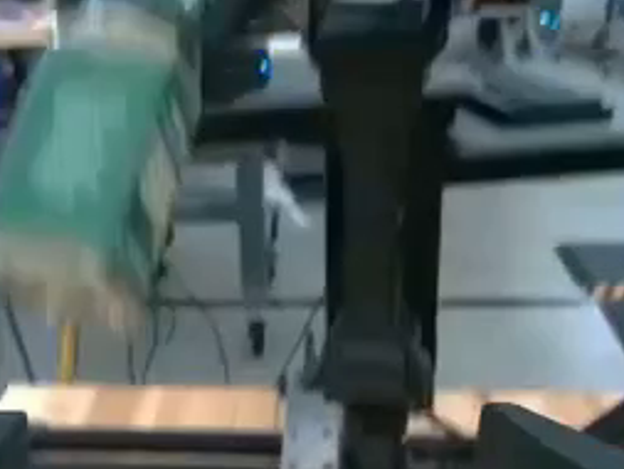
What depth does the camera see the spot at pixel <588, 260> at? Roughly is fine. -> 309 centimetres, roughly.
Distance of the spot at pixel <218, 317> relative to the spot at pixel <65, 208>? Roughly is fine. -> Approximately 252 centimetres.
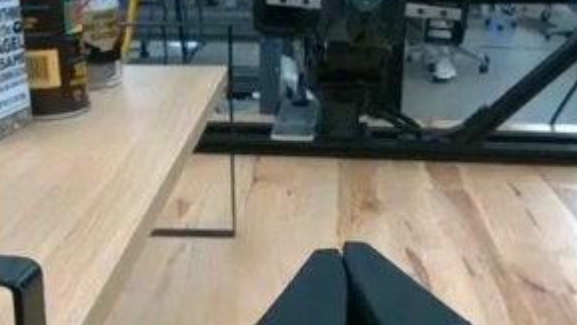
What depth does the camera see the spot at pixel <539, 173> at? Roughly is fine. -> 72 centimetres, roughly.
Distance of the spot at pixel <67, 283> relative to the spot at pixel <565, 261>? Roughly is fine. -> Approximately 44 centimetres.
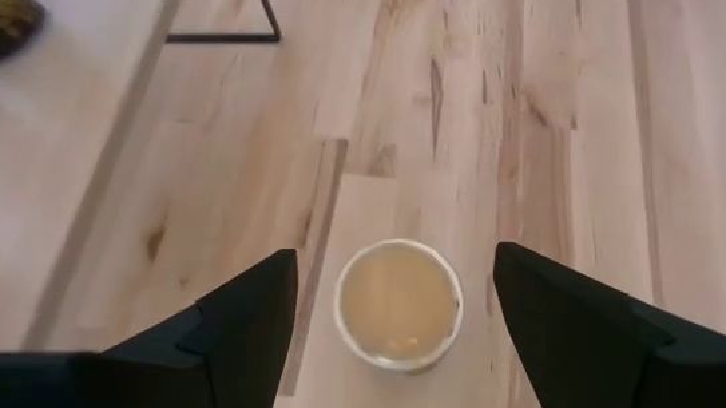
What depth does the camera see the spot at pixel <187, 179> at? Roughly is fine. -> 36 centimetres, roughly.
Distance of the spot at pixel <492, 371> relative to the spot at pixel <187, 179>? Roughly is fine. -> Approximately 27 centimetres.
